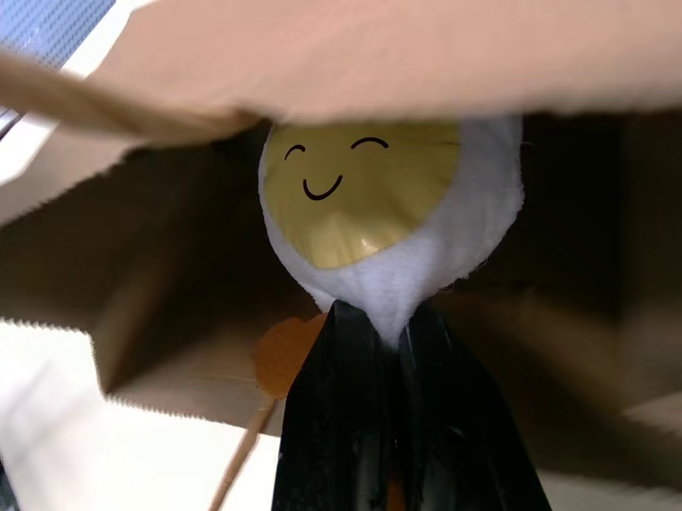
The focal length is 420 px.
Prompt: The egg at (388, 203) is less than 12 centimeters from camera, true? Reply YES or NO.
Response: YES

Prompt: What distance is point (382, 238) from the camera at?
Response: As far as I can tell, point (382, 238) is 8.0 centimeters from the camera.

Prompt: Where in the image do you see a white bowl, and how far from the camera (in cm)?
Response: I don't see a white bowl.

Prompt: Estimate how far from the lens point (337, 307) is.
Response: The photo places point (337, 307) at a depth of 8.4 centimeters.

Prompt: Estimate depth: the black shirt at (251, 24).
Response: I don't see any black shirt in this image.

